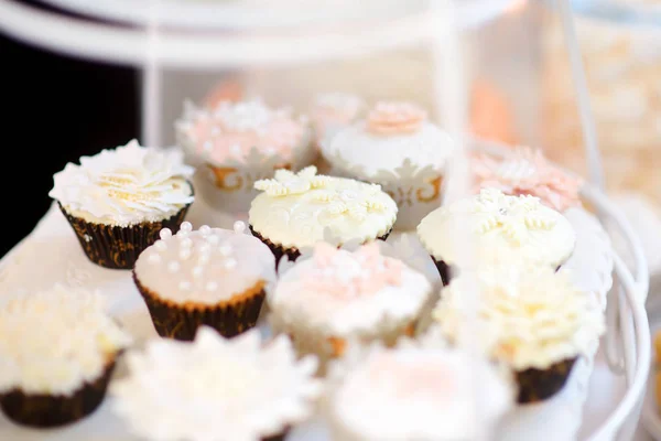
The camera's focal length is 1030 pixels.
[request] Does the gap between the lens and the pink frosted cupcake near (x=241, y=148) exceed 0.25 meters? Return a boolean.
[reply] true
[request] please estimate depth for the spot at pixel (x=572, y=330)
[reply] That's 0.415 meters.
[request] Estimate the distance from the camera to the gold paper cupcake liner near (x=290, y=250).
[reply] I'd estimate 0.493 meters.
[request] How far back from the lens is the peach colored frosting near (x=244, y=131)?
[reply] About 0.578 meters.
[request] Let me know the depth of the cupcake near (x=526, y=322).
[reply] Looks like 0.409 meters.
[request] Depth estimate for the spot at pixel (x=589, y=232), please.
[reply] The spot at pixel (x=589, y=232) sits about 0.523 meters away.
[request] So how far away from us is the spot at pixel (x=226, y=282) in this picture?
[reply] The spot at pixel (x=226, y=282) sits about 0.452 meters away.
